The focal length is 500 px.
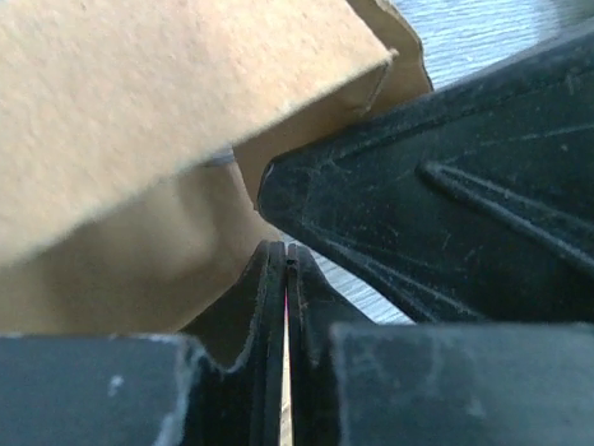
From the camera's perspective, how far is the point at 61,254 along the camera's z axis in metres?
0.124

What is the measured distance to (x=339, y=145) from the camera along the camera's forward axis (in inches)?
3.43

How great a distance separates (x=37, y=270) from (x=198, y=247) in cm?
4.1

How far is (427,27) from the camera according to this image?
0.641 ft

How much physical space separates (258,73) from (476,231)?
0.041 metres

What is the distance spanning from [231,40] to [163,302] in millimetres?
83

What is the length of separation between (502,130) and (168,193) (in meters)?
0.094

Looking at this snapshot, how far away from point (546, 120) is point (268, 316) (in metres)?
0.062

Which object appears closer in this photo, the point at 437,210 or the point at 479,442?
the point at 479,442

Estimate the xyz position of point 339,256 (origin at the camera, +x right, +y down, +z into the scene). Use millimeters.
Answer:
(8, 6, 95)

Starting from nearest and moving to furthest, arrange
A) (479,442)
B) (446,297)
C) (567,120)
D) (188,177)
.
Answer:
1. (479,442)
2. (567,120)
3. (446,297)
4. (188,177)

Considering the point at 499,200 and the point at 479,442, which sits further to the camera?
the point at 499,200

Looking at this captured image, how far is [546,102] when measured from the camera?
0.065m

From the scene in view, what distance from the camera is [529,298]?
75mm

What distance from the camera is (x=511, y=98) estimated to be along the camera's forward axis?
6.7 cm

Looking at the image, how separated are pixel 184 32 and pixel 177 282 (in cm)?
8.1

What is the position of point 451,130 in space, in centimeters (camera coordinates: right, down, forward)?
(2.3, -1.4, 7.4)

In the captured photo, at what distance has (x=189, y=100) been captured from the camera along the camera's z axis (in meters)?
0.069

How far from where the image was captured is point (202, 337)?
8.1cm

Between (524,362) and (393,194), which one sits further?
(393,194)

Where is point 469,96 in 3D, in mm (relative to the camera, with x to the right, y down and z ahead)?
(24, -18, 70)

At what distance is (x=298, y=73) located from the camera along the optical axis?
0.076 metres

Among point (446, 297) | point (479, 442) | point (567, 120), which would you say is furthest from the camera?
point (446, 297)
